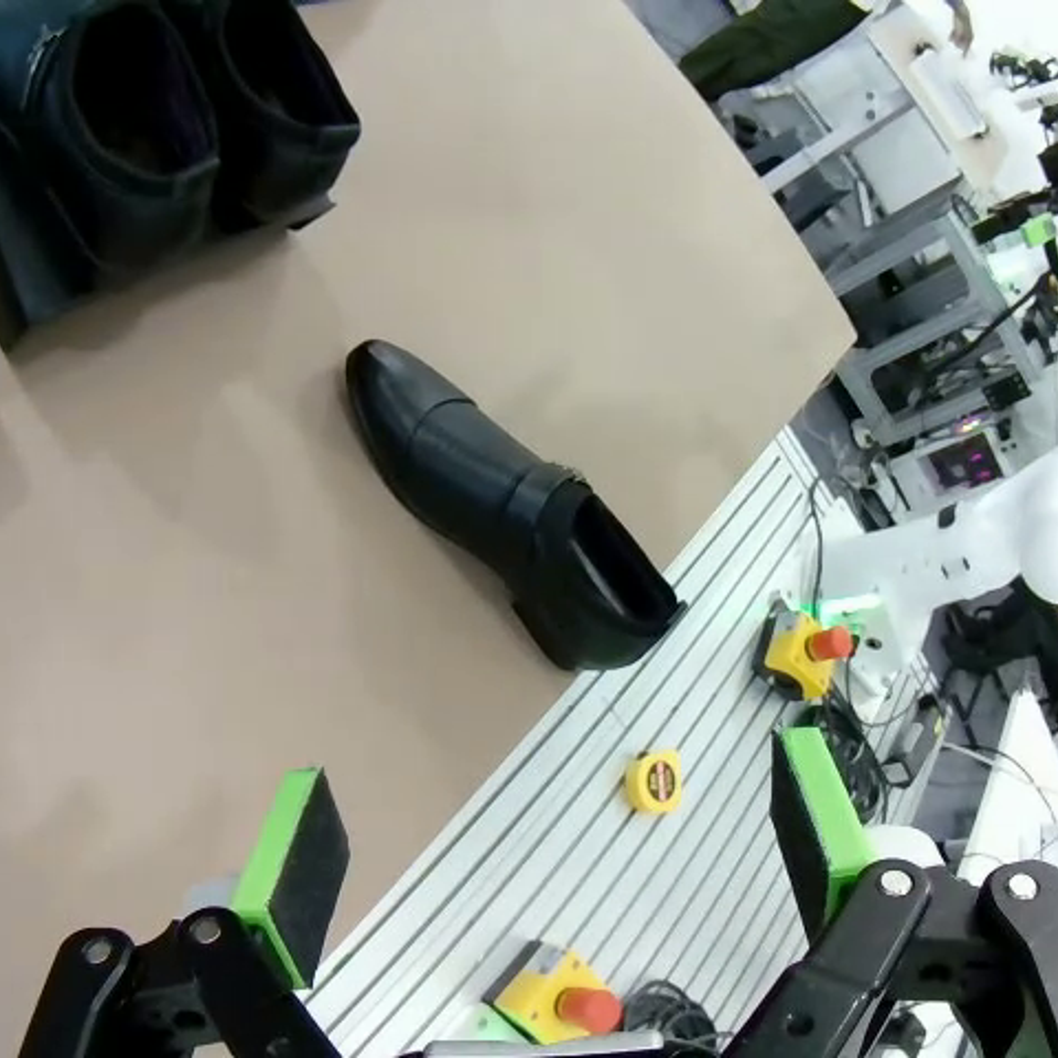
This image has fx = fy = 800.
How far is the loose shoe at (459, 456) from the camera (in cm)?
51.1
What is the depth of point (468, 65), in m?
0.681
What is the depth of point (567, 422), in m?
0.631
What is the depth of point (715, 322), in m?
0.799
